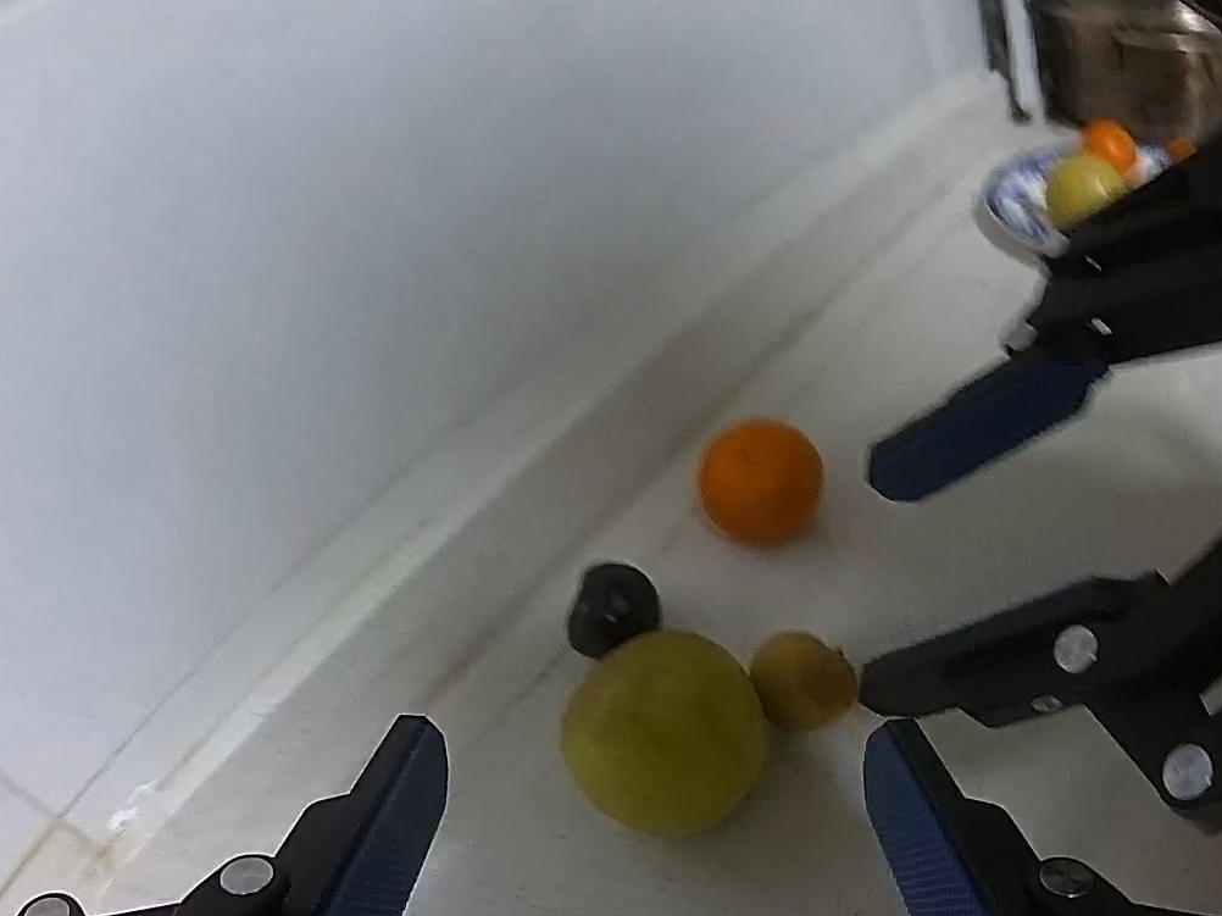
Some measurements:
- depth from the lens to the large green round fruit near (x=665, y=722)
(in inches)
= 6.0
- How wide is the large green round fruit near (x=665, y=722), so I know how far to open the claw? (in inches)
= 1.8
